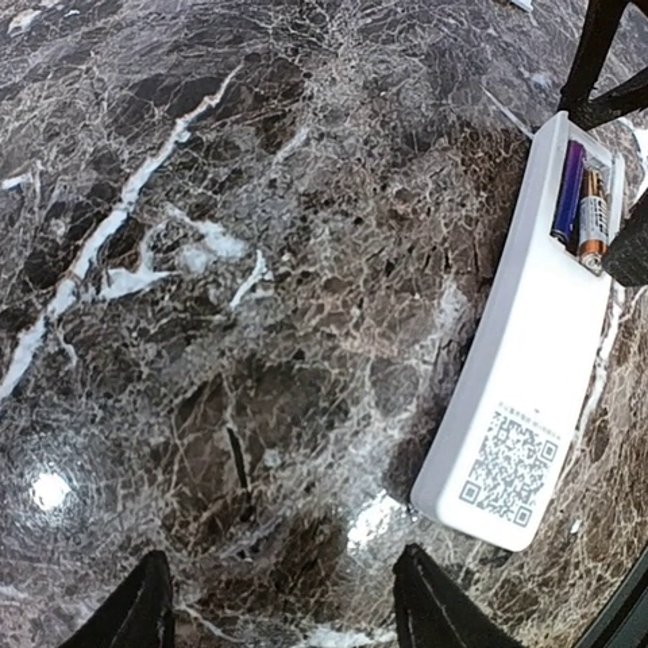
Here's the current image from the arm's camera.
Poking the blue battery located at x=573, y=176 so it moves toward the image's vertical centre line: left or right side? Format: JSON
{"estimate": "right"}
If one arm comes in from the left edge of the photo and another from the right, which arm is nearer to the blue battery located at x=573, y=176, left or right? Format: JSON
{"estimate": "right"}
